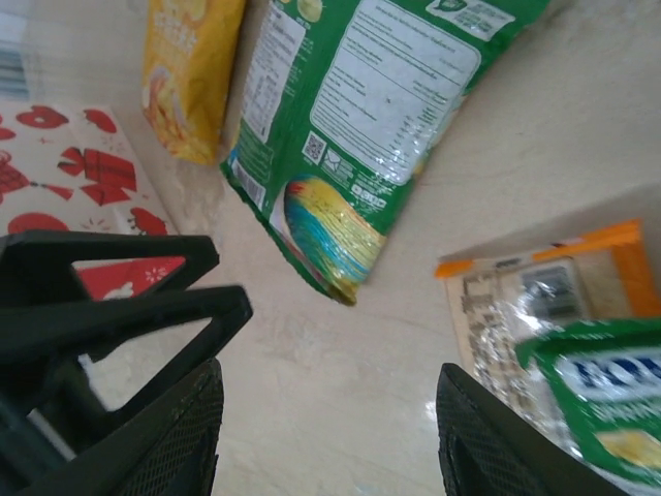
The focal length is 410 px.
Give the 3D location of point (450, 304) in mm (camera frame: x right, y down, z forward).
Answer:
(53, 25, 176)

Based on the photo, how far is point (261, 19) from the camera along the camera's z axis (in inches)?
9.72

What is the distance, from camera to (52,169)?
329 millimetres

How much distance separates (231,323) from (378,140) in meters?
0.093

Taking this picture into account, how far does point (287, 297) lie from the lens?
0.894ft

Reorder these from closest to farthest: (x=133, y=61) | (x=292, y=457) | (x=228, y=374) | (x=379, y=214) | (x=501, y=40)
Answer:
(x=501, y=40), (x=379, y=214), (x=292, y=457), (x=228, y=374), (x=133, y=61)

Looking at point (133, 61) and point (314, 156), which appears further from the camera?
point (133, 61)

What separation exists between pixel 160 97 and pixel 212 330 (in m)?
0.223

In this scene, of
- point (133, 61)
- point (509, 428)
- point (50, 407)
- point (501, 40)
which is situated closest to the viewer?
point (509, 428)

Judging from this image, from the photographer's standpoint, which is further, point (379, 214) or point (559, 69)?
point (379, 214)

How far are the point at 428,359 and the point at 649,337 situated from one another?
10.4cm

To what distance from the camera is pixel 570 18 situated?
136mm

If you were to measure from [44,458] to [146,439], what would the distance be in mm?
78

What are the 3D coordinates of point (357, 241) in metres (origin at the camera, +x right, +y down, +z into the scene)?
(0.014, -0.002, 0.193)

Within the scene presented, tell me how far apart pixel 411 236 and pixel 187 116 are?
0.173 meters

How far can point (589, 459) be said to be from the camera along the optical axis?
0.444 ft

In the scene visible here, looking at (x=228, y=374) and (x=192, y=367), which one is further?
(x=228, y=374)

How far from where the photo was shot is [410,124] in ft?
0.517

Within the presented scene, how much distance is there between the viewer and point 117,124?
0.423m

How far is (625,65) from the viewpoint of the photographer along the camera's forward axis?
128mm

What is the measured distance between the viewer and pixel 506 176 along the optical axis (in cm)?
16.0

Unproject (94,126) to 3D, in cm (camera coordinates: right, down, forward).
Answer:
(-23.1, -11.7, 39.8)

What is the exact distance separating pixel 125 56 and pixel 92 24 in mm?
96
